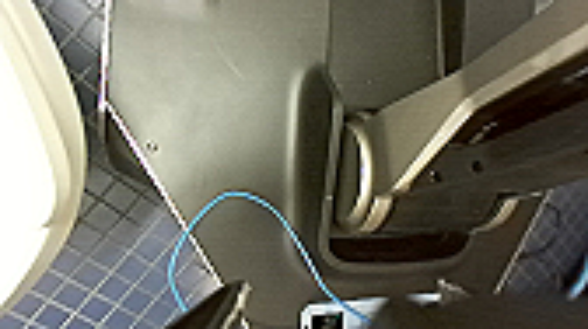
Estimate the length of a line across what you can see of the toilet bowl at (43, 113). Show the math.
Physical size ≈ 15.9 cm
Edges: (43, 26), (43, 271)
Size in the image = 271 - 26 = 245 px
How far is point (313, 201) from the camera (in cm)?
33.8
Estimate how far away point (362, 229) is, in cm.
29.5
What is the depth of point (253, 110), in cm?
33.4
